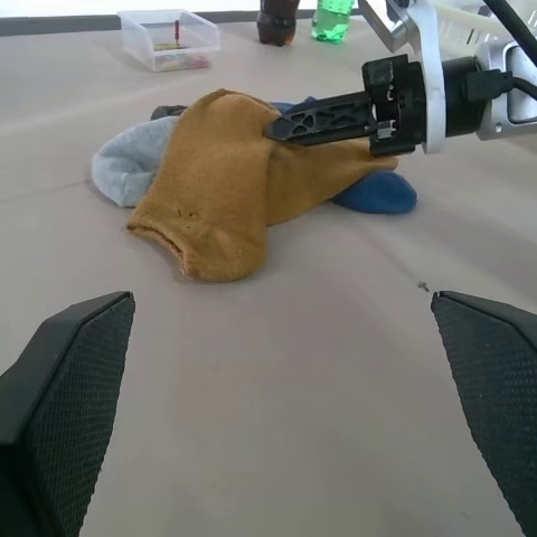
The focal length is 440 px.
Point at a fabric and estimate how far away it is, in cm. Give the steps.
Location: (124, 167)
Endpoints: (108, 197), (145, 123)
Size in pixels = sqrt((145 - 108)**2 + (197 - 123)**2) = 83 px
Physical size ~ 6.1 cm
Distance from the camera = focal length * physical size / size in pixels = 440 * 6.1 / 83 = 32.3 cm
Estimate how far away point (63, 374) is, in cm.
6.5
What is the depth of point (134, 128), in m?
0.32
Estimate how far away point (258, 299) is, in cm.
25.3
